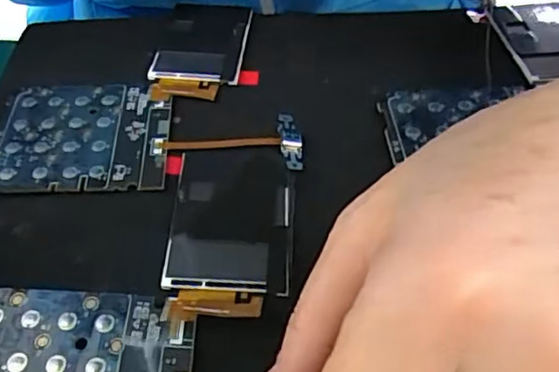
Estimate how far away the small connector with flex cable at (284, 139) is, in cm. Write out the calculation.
Opposite edges: (155, 140), (303, 159)
Actual size ≈ 6.3 cm
Apparent size = sqrt((303 - 155)^2 + (159 - 140)^2) = 149 px
Focal length ≈ 580 px
Depth = focal length * actual size / apparent size = 580 * 6.3 / 149 = 24.5 cm
